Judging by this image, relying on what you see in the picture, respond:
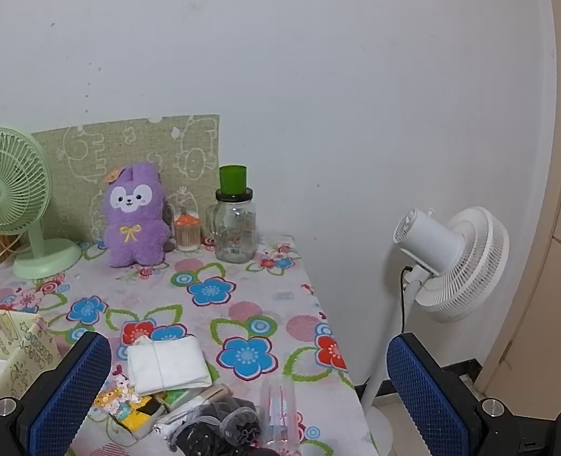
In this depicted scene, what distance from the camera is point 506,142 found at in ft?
2.69

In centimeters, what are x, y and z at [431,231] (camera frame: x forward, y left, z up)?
(68.0, -33.3, -0.5)

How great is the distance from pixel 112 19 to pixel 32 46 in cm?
20.9

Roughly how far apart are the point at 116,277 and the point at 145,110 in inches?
14.18

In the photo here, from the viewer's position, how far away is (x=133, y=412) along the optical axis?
0.932ft

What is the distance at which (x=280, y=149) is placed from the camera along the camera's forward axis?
28.93 inches

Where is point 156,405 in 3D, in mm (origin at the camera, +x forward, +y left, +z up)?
(302, 129, -191)

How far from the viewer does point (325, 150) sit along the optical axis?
751 millimetres

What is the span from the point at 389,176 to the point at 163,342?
66.0cm

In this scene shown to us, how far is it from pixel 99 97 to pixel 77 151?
0.452 feet

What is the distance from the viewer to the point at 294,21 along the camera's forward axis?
2.061 feet

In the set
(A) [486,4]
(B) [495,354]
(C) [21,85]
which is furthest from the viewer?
(B) [495,354]

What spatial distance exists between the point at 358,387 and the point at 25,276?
1092mm

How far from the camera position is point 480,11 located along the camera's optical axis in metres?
0.66

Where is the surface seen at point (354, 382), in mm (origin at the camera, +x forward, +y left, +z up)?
(1071, -273, -541)

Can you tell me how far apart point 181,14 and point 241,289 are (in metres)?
0.58

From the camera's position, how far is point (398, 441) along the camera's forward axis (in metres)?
0.98

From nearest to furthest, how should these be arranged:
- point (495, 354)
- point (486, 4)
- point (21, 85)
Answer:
point (21, 85) → point (486, 4) → point (495, 354)

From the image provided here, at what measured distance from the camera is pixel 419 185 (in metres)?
0.82

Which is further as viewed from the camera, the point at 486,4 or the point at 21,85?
the point at 486,4

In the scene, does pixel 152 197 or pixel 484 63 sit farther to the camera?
pixel 484 63

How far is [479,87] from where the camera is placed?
746 mm
